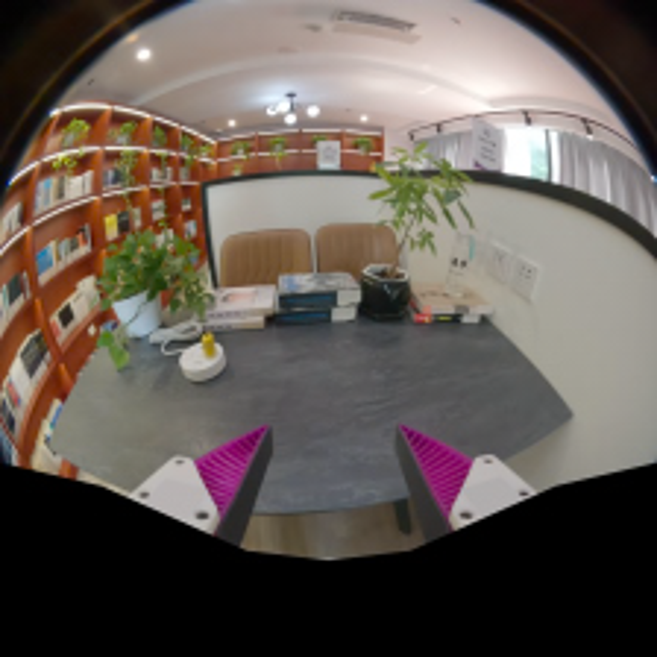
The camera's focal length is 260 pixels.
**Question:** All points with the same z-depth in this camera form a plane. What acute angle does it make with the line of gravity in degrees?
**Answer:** 32

